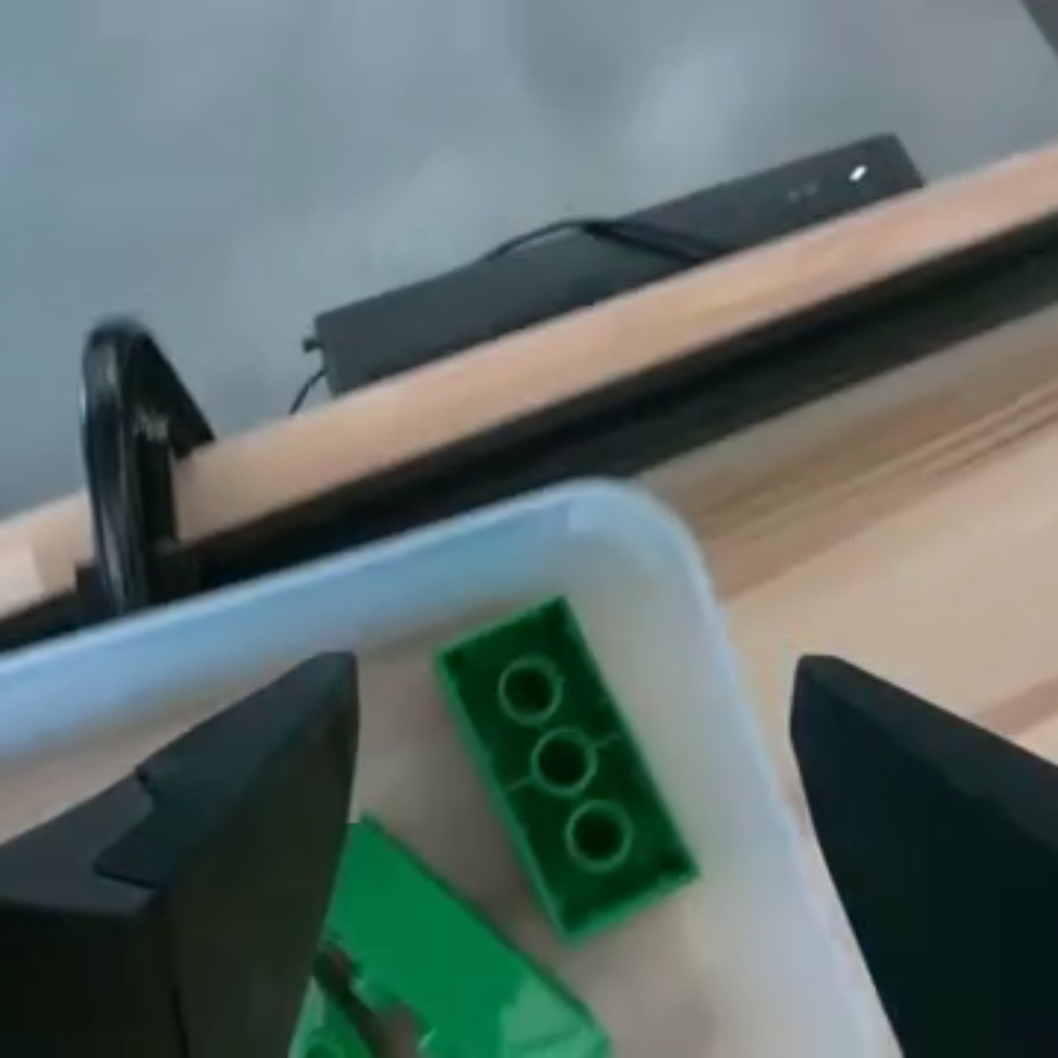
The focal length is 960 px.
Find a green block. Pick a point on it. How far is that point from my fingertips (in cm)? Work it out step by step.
Where the fingertips would meet: at (594, 704), depth ~ 11.0 cm
Green block: at (542, 721), depth ~ 20.4 cm
Forward = object depth - fingertip depth = 20.4 - 11.0 = 9.4 cm
Right of the fingertips ~ -0.2 cm
Down from the fingertips ~ 2.0 cm
Total distance = sqrt(forward**2 + right**2 + down**2) = sqrt(9.4**2 + (-0.2)**2 + 2.0**2) = 9.6 cm
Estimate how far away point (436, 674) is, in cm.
22.0
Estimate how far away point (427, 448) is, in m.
0.23
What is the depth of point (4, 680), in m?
0.16
